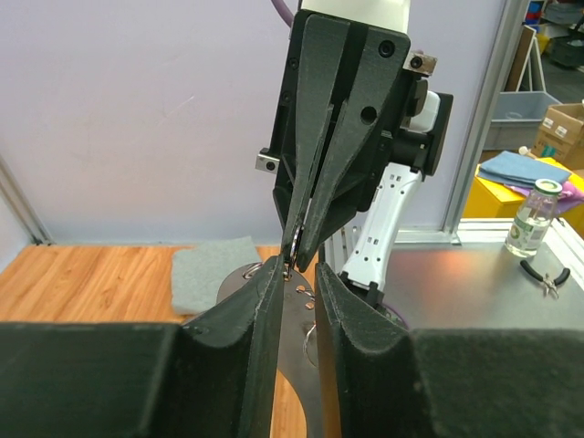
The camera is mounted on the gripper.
What's the z-distance of the spot at (240,209) from the camera?
(A) 20.4 cm
(B) 41.6 cm
(C) 84.8 cm
(C)
Depth reading at the spot at (526,98)?
(A) 45.1 cm
(B) 446.8 cm
(C) 208.0 cm
(D) 96.8 cm
(C)
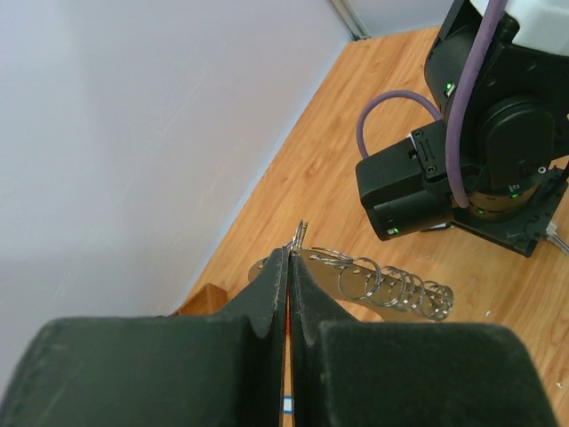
What's the z-distance of the spot at (108,255) from the camera?
(A) 131.0 cm
(B) 69.5 cm
(B)
Depth reading at the spot at (268,45)?
(A) 37.4 cm
(B) 17.9 cm
(C) 8.6 cm
(D) 77.8 cm
(D)
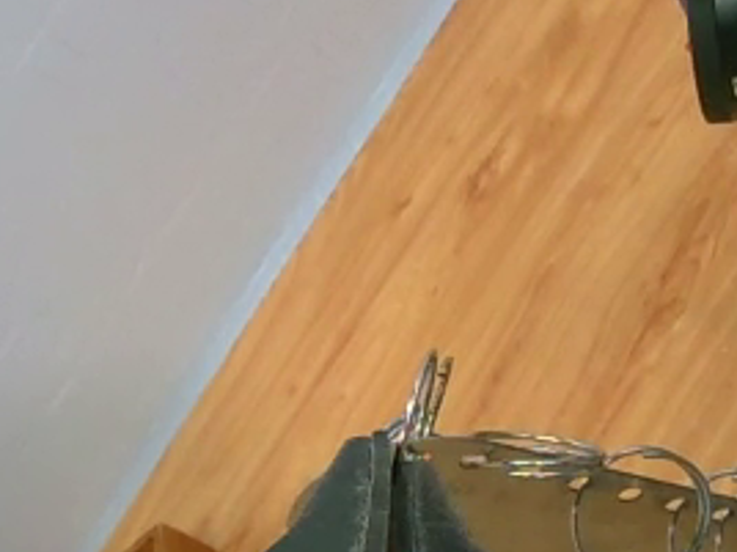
What's the z-distance of the spot at (279,251) from the camera?
(A) 82.9 cm
(B) 53.4 cm
(C) 22.2 cm
(D) 34.4 cm
(A)
Depth reading at the spot at (499,1)?
(A) 81.4 cm
(B) 160.5 cm
(A)
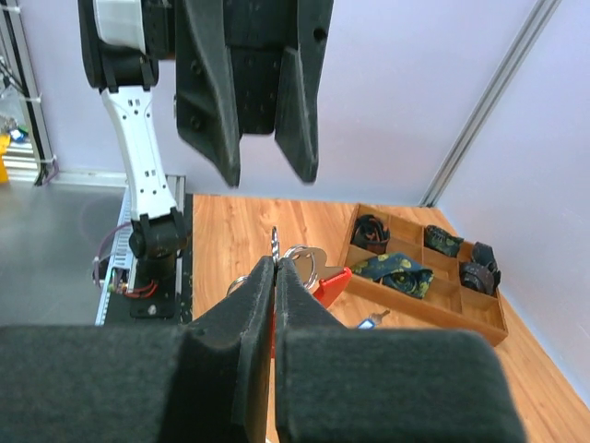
What's the z-distance of the spot at (181,180) from the camera?
(A) 190.9 cm
(B) 88.0 cm
(B)
Depth reading at the spot at (172,227)?
(A) 56.7 cm
(B) 38.4 cm
(C) 83.7 cm
(A)
